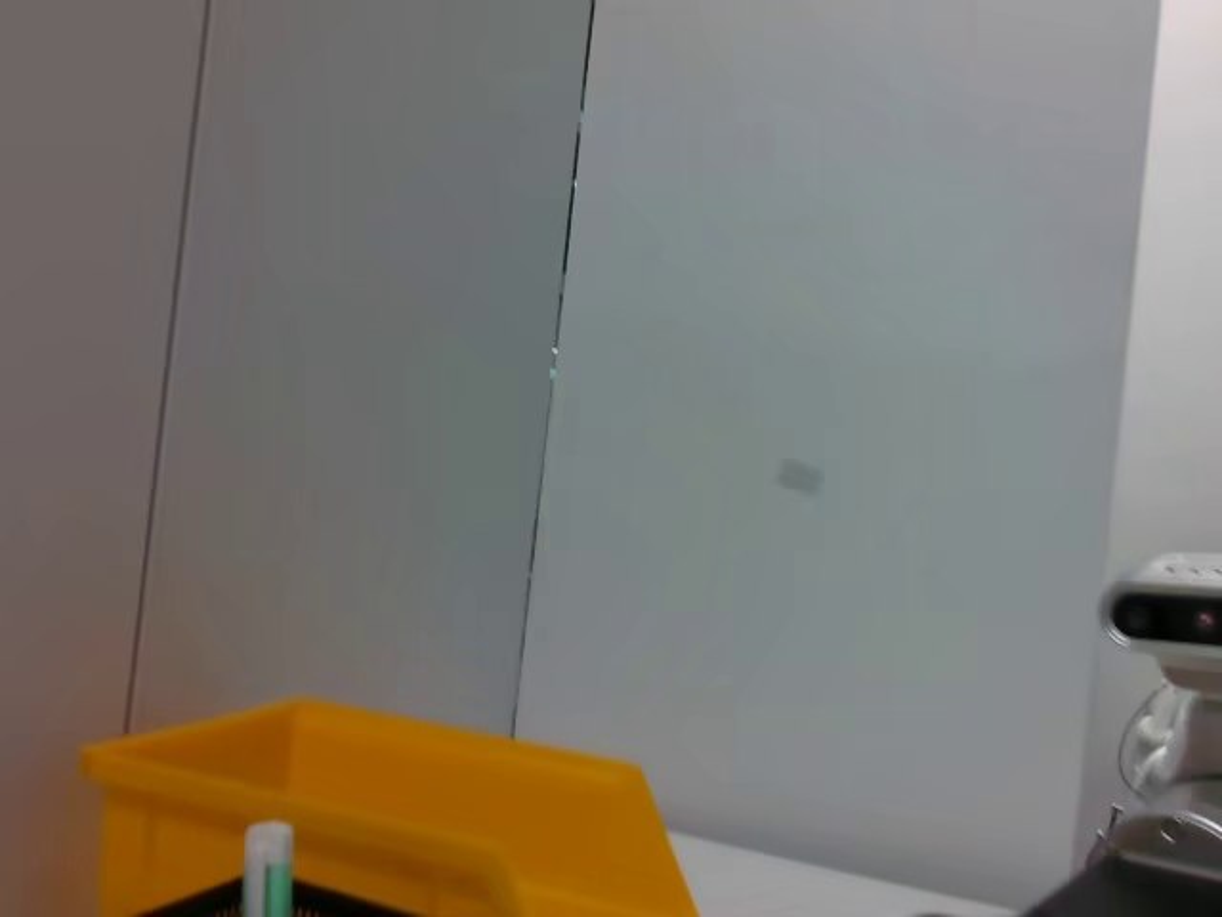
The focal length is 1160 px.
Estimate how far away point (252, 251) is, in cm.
56.2
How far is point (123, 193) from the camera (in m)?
0.487
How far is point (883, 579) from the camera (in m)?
0.818
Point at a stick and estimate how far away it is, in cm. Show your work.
Position in the image: (270, 870)
Opposite edges: (245, 869), (293, 869)
Apparent size = 293 - 245 = 48 px
Physical size ≈ 1.4 cm
Distance = focal length · physical size / apparent size = 1160 · 1.4 / 48 = 33.8 cm
